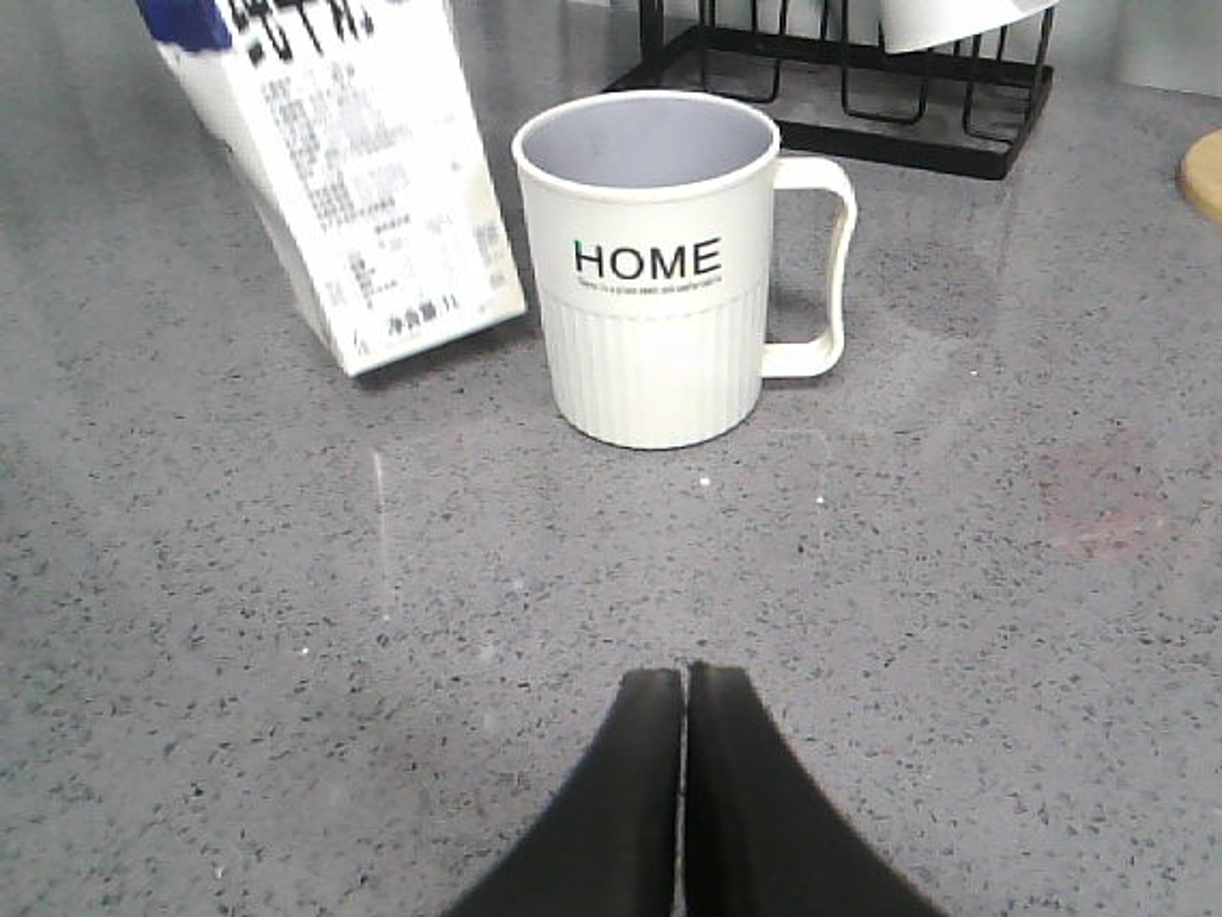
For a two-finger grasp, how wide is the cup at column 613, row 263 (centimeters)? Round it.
I'd estimate 10 cm.
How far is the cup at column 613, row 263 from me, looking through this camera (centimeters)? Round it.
Roughly 32 cm from the viewpoint.
